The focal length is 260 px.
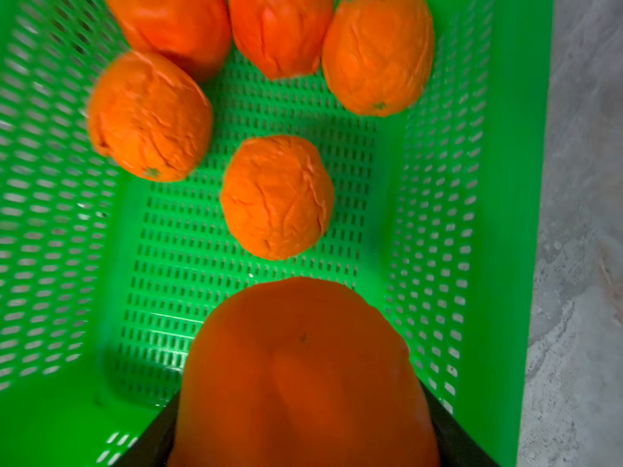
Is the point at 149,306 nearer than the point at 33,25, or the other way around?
the point at 33,25

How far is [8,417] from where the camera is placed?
0.446 ft

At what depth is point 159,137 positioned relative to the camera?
0.480 feet

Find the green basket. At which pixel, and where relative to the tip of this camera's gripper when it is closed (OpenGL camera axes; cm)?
(516,201), offset (9.3, 6.3, -2.3)

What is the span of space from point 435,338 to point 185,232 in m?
0.177

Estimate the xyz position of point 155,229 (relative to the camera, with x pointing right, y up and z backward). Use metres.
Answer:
(-0.118, 0.003, -0.192)

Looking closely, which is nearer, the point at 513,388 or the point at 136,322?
the point at 513,388

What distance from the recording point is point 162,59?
0.150m

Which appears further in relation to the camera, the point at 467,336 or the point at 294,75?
the point at 294,75

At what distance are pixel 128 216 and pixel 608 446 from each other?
1.283ft

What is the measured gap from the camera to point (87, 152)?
0.165 meters

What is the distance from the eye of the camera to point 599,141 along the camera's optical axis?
224mm

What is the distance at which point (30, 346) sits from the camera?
14.8 cm

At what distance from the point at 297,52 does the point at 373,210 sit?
0.376ft

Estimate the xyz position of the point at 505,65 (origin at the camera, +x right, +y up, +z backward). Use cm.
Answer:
(9.0, 7.3, -12.7)

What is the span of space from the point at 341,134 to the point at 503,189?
116 millimetres

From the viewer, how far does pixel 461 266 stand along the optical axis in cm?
13.3

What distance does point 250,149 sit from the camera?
14.3cm
